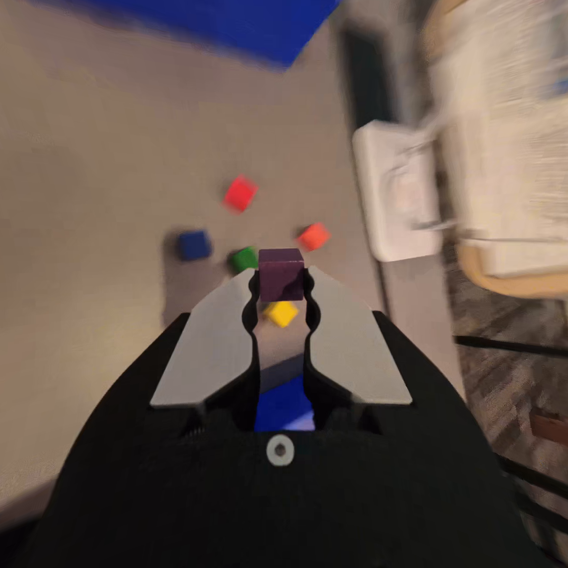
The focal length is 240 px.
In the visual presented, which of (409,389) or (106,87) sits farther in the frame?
(106,87)

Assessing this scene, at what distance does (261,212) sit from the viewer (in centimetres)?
29.9

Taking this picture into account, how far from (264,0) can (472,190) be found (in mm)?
284

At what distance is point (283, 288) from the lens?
13.5 centimetres

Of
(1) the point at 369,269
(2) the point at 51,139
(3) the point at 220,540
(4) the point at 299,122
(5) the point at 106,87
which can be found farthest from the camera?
(1) the point at 369,269

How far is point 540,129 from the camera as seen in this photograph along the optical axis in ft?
0.734

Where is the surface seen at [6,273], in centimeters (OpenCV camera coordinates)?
(-22.4, -0.8, 19.2)

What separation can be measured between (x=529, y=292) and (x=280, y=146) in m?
0.331

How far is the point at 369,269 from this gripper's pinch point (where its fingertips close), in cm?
27.0

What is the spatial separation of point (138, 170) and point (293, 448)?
28.2cm

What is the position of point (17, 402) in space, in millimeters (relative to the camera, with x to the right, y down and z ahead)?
(-213, 94, 190)

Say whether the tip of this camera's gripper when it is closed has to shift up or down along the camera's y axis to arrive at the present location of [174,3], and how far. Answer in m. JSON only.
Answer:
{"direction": "up", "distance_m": 0.257}

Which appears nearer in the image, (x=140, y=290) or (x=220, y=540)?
(x=220, y=540)

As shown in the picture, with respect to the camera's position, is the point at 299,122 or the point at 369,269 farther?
the point at 369,269

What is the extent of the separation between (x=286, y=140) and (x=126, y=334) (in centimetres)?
30.1

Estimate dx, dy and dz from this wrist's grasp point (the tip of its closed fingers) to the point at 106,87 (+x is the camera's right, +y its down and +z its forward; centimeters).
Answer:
(-17.0, -18.3, 8.5)

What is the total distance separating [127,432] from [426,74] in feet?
2.360

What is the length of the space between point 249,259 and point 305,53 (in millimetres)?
320

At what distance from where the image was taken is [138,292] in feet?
0.766

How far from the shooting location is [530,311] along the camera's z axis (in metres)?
2.377

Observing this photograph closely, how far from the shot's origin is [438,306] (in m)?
0.457

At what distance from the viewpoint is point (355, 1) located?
394 millimetres

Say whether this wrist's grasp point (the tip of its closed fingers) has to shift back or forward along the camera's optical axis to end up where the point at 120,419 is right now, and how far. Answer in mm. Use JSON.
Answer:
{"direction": "back", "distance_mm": 86}

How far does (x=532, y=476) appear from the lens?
60.1 cm

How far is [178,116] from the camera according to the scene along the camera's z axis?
0.259 meters

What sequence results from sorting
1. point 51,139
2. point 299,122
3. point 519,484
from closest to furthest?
1. point 51,139
2. point 299,122
3. point 519,484

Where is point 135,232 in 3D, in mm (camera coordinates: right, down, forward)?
(-146, -51, 235)
